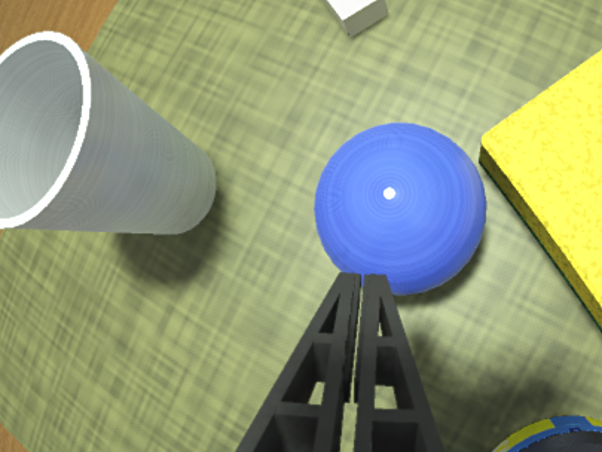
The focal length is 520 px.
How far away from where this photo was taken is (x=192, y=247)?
0.26 metres

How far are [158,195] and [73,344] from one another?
129 millimetres

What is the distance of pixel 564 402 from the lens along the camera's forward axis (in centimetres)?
20.0

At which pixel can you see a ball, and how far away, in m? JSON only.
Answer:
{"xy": [400, 207], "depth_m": 0.166}

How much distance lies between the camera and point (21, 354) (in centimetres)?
28.9

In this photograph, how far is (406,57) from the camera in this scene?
0.24 meters

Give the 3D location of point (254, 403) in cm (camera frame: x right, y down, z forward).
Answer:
(-2.4, 8.5, 24.1)

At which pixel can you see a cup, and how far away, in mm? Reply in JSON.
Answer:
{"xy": [104, 164], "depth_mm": 164}

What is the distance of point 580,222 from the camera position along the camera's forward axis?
175 mm

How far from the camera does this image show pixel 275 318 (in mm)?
243

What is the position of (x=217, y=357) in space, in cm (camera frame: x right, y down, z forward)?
(-4.2, 6.4, 24.9)

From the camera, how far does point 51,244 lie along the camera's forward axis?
0.950 feet

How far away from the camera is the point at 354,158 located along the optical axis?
17.8 centimetres
